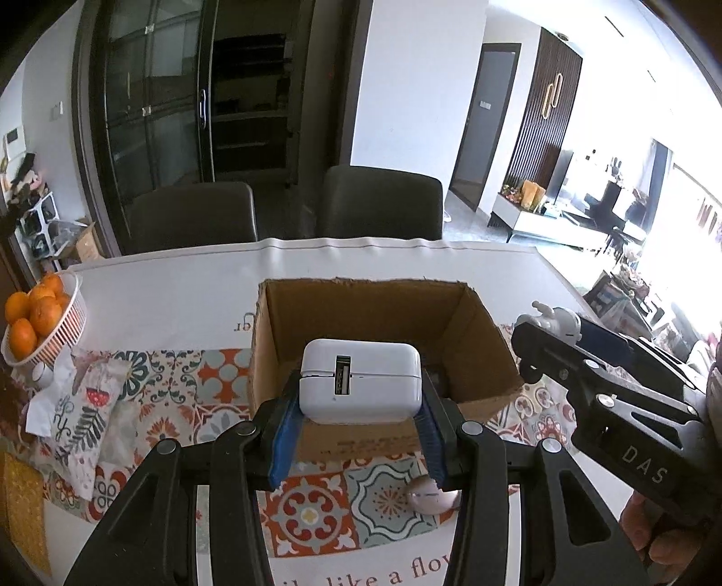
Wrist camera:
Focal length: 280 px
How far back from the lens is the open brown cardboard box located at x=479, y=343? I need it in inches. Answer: 11.5 inches.
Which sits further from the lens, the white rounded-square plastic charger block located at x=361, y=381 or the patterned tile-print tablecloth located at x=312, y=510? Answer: The patterned tile-print tablecloth.
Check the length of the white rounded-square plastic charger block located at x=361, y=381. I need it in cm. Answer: 4.2 centimetres.
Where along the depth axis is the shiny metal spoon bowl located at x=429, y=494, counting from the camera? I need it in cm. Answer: 24.7 centimetres.
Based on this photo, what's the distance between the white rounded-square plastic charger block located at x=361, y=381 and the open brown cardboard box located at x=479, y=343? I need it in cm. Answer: 24.2 centimetres.
